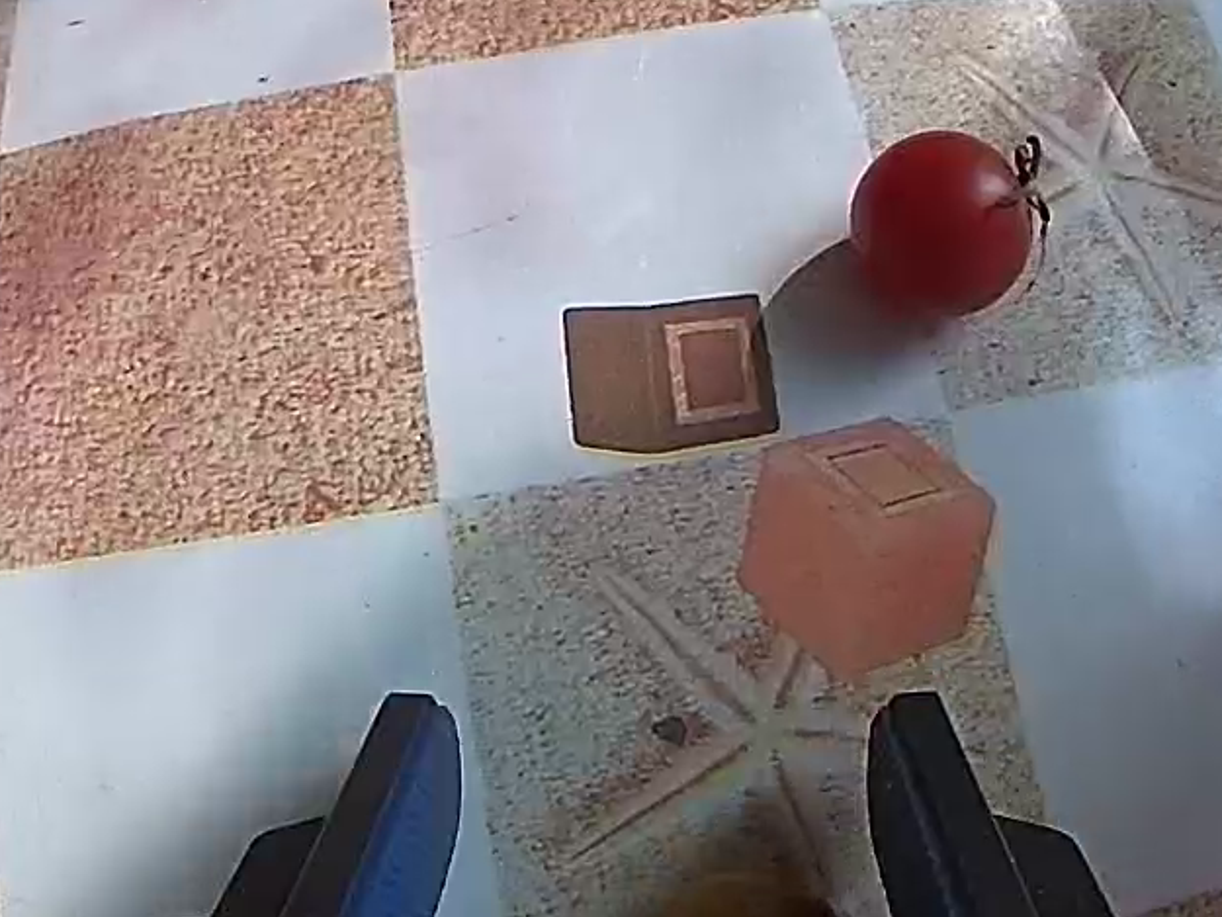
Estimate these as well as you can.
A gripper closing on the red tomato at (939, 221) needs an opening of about 2.3 centimeters.
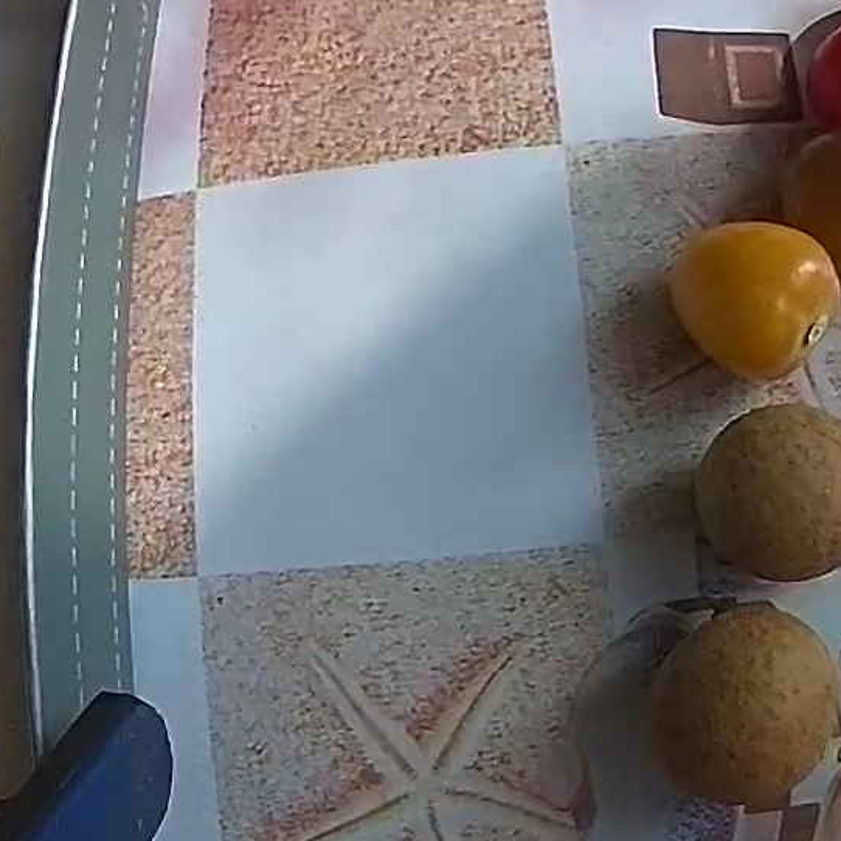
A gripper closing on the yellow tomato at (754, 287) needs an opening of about 2.3 centimeters.
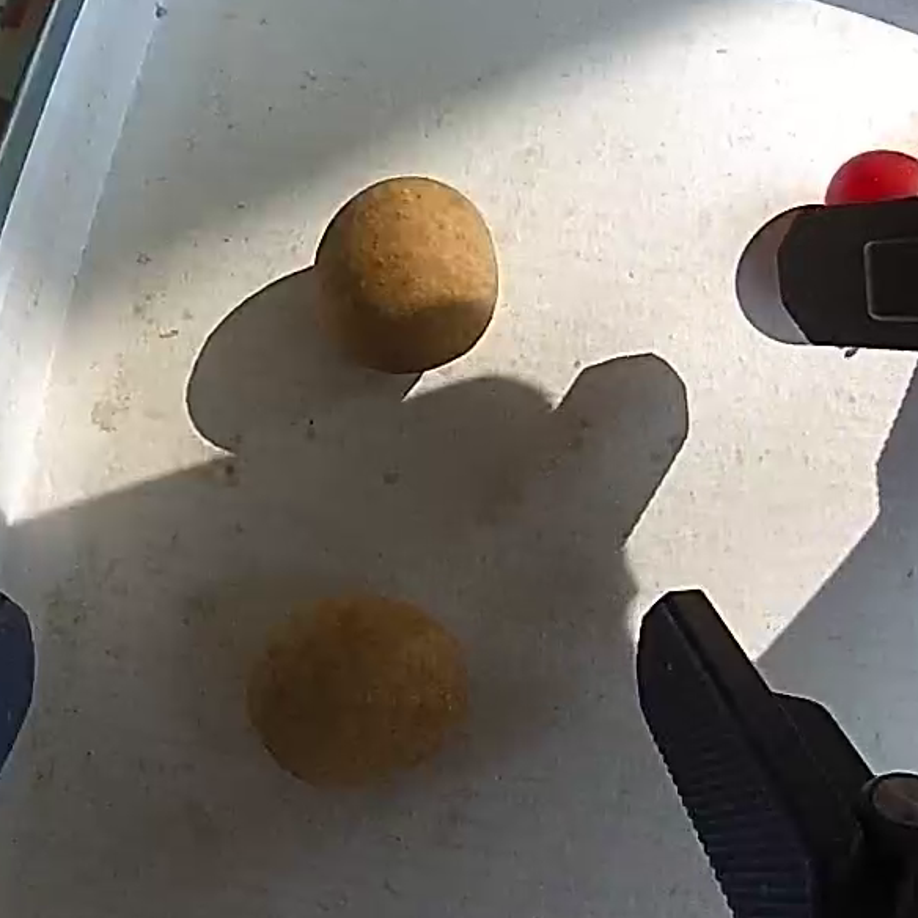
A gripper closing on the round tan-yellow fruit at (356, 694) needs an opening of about 2.6 centimeters.
